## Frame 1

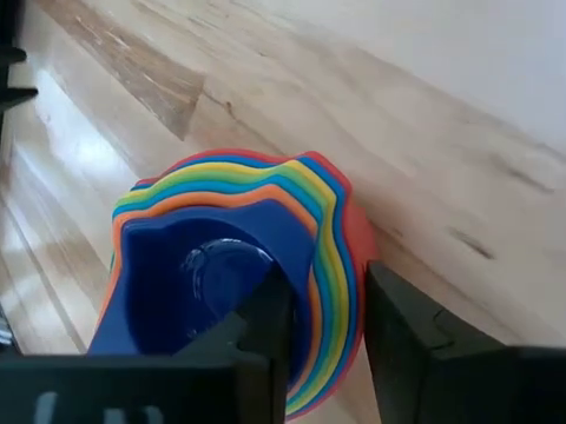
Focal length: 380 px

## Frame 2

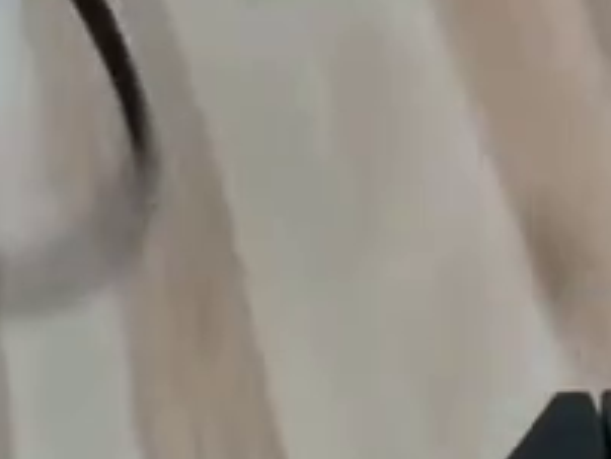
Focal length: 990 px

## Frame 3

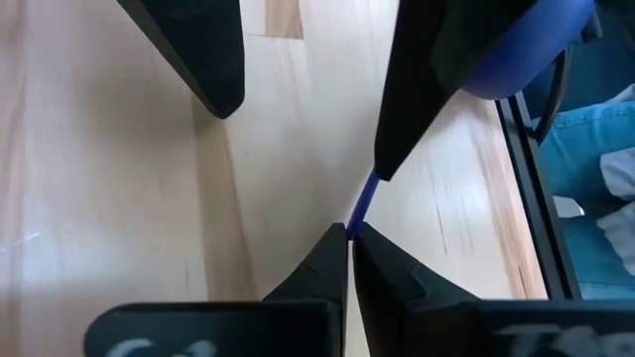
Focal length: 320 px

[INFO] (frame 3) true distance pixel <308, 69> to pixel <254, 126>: 1.4 in
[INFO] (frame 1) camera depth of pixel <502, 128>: 4.7 in
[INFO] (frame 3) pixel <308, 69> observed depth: 5.2 in
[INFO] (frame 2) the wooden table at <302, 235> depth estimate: 12.6 in
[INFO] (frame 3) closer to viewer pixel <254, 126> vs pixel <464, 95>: pixel <254, 126>
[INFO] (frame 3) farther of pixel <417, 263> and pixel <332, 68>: pixel <332, 68>
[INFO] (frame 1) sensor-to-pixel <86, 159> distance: 12.1 in
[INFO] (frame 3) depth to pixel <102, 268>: 3.6 in
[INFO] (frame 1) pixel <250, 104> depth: 7.4 in
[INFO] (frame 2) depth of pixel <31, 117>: 15.4 in
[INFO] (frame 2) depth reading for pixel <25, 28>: 16.2 in
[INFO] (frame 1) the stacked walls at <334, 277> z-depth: 3.7 in
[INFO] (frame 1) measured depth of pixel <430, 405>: 2.5 in
